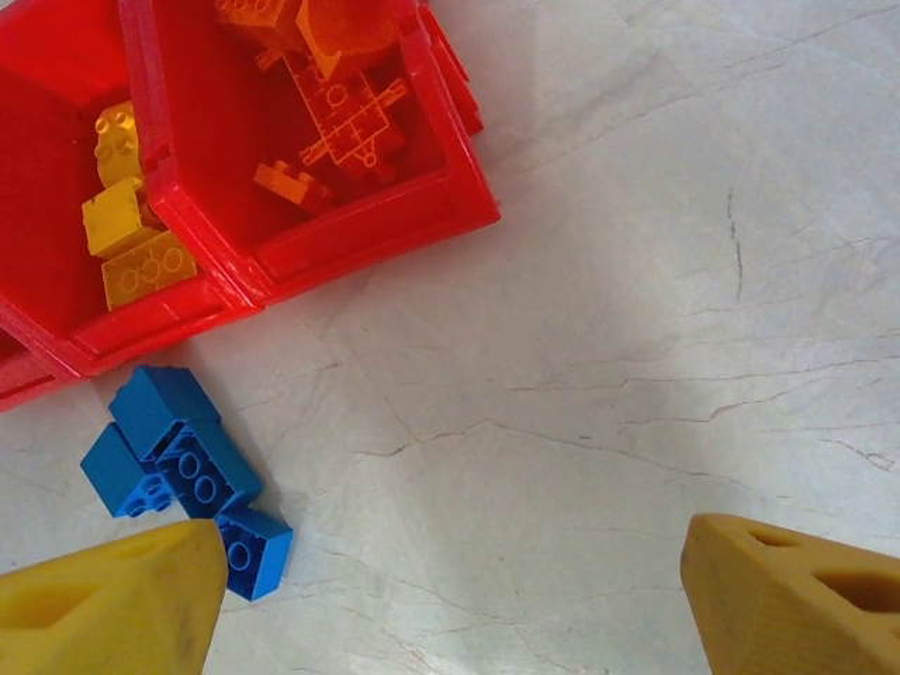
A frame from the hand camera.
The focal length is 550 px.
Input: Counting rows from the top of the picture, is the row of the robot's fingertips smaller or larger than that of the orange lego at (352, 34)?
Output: Larger
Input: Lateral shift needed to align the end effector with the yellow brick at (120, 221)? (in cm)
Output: Left by 17.0 cm
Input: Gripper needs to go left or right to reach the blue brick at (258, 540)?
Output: Left
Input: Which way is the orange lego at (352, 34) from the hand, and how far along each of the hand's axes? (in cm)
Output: Left by 4.3 cm, then up by 8.6 cm, then forward by 21.2 cm
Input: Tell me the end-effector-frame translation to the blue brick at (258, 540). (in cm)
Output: Left by 9.0 cm, then down by 12.8 cm, then forward by 12.3 cm
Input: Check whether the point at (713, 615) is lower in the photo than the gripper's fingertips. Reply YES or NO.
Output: YES
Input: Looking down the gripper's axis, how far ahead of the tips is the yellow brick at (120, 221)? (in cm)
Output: 21.3 cm
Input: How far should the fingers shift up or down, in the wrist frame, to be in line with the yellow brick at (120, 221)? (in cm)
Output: Up by 0.2 cm
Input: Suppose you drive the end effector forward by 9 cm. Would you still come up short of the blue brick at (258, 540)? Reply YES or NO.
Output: YES
